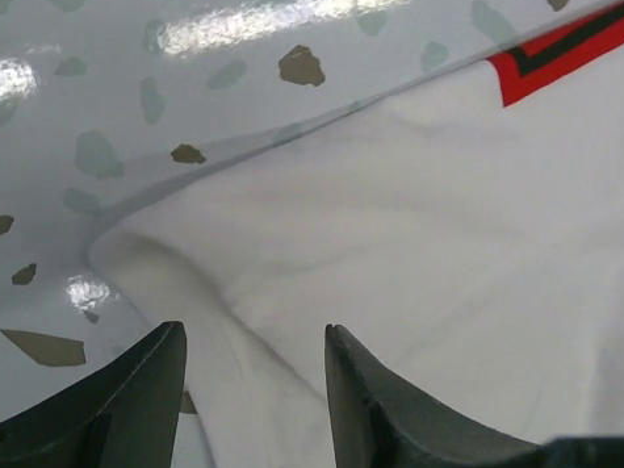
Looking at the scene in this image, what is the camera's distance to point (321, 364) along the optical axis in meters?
0.244

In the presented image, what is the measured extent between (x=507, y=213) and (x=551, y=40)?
83 mm

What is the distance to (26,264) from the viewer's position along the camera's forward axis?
0.593 ft

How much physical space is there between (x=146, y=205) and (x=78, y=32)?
64 millimetres

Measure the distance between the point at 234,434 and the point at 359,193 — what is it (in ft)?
0.411

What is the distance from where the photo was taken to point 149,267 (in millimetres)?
199

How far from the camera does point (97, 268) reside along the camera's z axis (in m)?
0.191

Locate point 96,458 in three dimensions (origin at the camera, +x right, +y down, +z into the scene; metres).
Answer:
(-0.031, 0.033, 0.072)

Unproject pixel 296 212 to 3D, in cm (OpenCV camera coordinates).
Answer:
(-0.7, -0.9, 21.7)

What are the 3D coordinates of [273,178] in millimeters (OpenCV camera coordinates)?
(-16, -23, 209)

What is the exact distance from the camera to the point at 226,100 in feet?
0.636

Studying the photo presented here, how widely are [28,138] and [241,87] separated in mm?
78

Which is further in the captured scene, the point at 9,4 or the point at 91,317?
the point at 91,317

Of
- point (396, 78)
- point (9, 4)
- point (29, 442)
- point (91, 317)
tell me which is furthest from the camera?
point (396, 78)

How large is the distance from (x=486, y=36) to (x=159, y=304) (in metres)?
0.182

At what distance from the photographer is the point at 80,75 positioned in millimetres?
172

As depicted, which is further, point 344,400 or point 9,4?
point 9,4

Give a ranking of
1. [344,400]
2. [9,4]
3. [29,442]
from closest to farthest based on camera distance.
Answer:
[29,442]
[344,400]
[9,4]

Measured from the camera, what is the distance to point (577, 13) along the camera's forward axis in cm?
24.7

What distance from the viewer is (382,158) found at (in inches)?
8.92

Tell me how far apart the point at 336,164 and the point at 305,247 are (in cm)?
3.8

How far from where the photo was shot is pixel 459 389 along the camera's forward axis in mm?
285

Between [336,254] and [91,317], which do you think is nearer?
[91,317]
